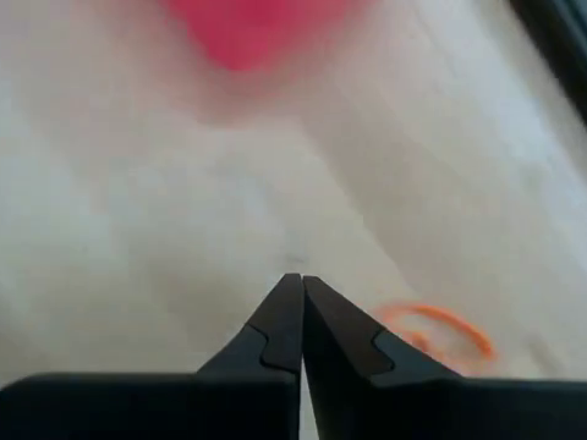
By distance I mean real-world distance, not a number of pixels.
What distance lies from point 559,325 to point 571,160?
0.312ft

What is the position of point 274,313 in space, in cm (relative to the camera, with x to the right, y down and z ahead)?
(-0.4, 1.9, 7.9)

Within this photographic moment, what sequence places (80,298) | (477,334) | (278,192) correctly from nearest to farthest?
(80,298)
(278,192)
(477,334)

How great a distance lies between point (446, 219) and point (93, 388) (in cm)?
19.7

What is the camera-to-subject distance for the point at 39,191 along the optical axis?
0.144 m

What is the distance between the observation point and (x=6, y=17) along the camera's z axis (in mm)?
147

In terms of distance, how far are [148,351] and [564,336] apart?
0.214 meters

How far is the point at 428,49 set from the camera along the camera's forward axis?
215 mm

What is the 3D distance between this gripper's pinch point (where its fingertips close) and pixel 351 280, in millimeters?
78

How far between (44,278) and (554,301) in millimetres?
248

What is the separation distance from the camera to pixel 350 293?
7.18 inches

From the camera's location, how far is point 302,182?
0.181m

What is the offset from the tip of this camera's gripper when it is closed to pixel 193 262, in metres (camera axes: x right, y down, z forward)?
(-0.044, -0.002, 0.051)

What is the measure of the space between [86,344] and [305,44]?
16.2 centimetres

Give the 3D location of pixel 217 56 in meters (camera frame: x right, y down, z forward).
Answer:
(-0.034, -0.072, 0.173)

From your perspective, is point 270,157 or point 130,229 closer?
point 130,229

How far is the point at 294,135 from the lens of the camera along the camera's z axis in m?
0.183

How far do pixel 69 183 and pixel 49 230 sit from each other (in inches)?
0.76

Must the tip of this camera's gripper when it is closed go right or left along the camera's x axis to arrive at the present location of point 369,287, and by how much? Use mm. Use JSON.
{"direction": "right", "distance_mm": 32}

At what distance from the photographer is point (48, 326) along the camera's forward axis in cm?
14.0

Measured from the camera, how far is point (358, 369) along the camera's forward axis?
2.41 inches

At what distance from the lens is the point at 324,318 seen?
0.259 feet

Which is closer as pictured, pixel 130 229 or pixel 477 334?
pixel 130 229

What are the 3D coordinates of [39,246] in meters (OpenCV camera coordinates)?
(-0.095, 0.010, 0.142)

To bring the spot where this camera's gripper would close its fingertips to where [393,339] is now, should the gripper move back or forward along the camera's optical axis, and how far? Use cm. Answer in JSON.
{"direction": "back", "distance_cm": 3.9}

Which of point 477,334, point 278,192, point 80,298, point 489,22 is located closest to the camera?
point 80,298

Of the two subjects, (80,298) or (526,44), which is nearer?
(80,298)
